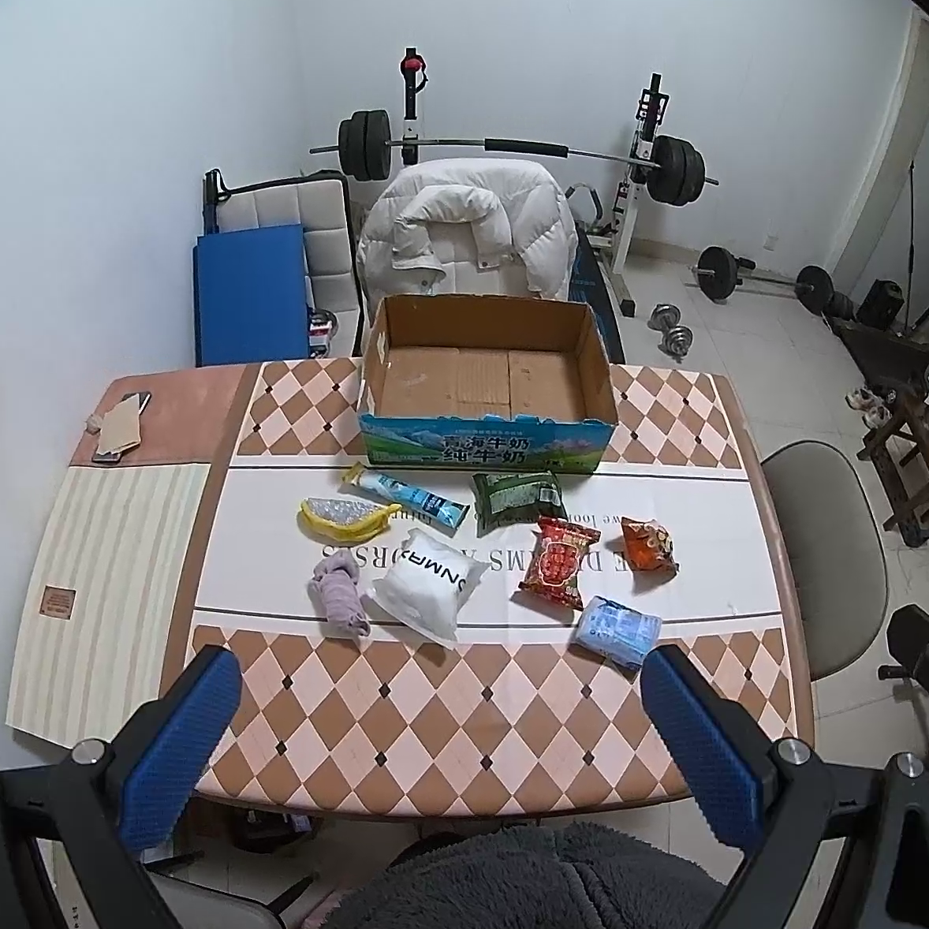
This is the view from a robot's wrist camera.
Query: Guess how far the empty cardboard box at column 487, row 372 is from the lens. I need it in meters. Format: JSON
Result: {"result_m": 0.749}
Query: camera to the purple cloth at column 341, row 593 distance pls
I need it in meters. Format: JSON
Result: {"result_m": 0.537}
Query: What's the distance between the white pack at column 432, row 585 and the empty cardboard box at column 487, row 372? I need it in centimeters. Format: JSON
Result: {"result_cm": 38.2}
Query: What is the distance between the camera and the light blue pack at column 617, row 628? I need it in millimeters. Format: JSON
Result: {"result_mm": 519}
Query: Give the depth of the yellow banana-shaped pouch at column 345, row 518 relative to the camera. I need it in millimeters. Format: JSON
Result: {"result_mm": 597}
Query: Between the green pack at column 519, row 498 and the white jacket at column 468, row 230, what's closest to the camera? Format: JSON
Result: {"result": "green pack"}
